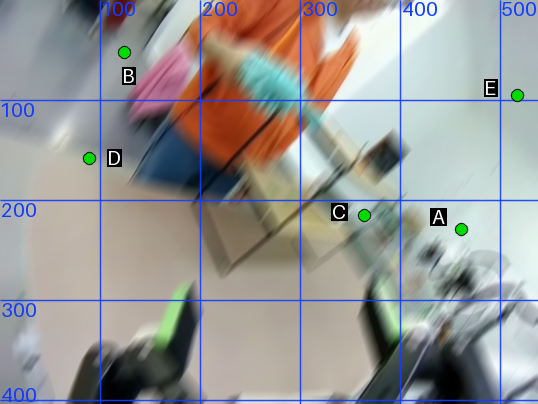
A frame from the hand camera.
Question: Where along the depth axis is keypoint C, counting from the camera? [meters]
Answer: 2.48

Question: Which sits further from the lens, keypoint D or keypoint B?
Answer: keypoint B

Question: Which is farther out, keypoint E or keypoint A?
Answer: keypoint A

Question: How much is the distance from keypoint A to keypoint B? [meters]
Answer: 4.72

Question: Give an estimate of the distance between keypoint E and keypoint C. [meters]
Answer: 1.98

